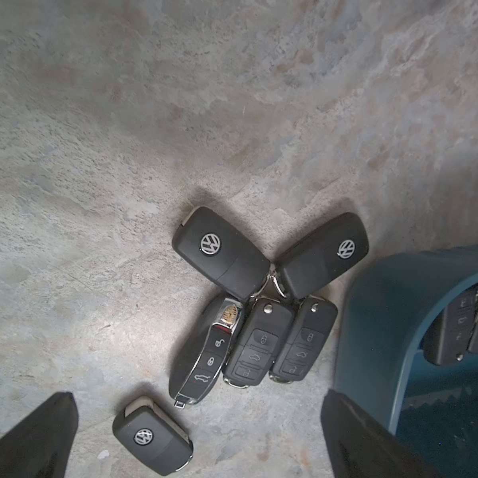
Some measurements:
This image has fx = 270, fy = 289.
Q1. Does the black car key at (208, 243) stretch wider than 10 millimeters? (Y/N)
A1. Y

